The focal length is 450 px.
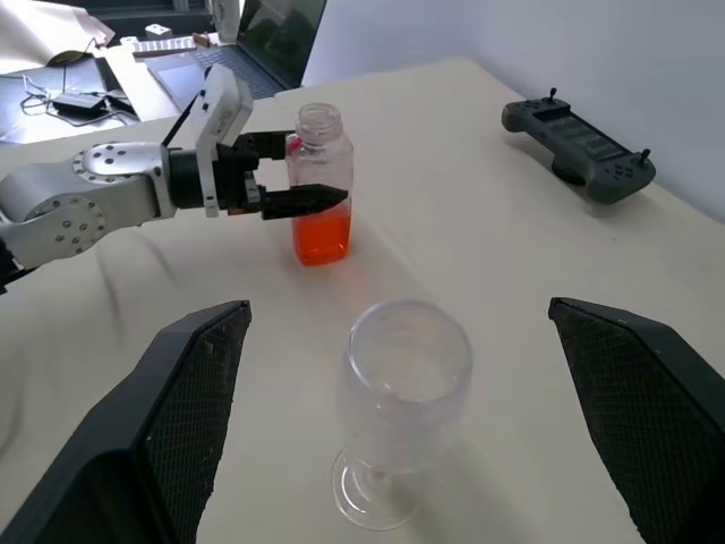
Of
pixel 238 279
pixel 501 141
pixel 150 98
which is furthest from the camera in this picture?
pixel 150 98

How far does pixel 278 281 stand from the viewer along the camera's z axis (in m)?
0.451

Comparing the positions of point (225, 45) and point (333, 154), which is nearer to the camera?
point (333, 154)

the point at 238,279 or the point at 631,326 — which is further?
the point at 238,279

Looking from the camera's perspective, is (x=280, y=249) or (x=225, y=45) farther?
(x=225, y=45)

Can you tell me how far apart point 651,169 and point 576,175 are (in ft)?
0.281

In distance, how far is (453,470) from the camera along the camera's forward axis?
33.5 centimetres

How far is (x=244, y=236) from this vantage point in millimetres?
492

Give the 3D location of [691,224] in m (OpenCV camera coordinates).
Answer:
(0.421, -0.058, 0.561)

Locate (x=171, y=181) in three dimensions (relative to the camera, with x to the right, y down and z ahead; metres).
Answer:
(-0.155, -0.074, 0.366)

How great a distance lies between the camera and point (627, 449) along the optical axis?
0.075 metres

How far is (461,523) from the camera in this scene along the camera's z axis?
31.1 centimetres

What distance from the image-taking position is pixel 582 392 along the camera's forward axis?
91 millimetres

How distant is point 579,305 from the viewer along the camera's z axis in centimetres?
9.6

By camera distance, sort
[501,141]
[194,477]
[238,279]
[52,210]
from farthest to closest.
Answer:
[501,141] > [238,279] > [52,210] > [194,477]

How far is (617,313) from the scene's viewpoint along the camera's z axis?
3.34 inches

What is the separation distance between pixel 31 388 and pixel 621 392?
0.425m

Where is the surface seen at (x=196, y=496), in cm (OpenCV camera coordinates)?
(-2.6, 3.6, 7.1)

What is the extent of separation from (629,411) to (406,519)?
279 millimetres

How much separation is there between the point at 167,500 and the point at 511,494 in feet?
1.075

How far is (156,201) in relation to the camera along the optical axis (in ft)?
1.215

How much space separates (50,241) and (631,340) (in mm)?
375

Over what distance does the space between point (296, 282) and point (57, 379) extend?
220mm
